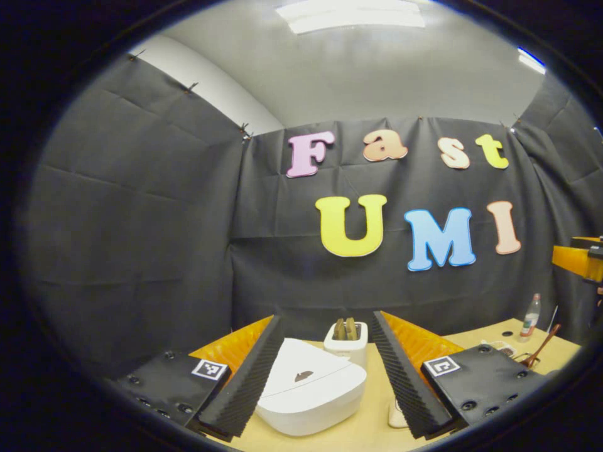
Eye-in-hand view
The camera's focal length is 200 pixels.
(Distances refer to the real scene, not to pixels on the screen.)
Input: How distant is the spot at (196,224) from the spot at (343,231)? Roughly is fine.
Output: 29 inches or so.
Input: How distant is the spot at (259,110) from the spot at (425,174)? Roughly is fine.
Output: 101 inches or so.
Input: How distant is the spot at (167,161) from the spot at (253,230)? Roughly is fine.
Output: 25 inches or so.
Input: What's the distance to the spot at (196,224) from the camera position? Roughly is fine.
Output: About 37 inches from the camera.
Input: Of the spot at (259,110) and the spot at (491,209), which lies nearer to the camera?
Output: The spot at (491,209) is nearer the lens.
